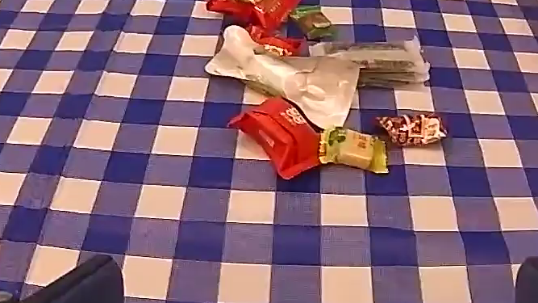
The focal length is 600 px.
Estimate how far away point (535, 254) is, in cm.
34.5
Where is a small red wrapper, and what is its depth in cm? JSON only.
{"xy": [276, 123], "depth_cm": 38.3}
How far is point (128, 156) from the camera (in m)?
0.387
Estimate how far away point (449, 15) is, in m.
0.540
